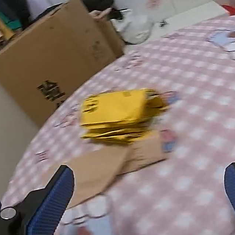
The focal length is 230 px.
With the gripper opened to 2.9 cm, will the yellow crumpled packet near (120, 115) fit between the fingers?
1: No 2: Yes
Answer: 1
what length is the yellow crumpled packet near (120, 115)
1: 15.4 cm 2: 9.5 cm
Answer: 2
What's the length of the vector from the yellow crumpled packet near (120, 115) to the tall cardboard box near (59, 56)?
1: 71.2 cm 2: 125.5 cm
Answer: 1
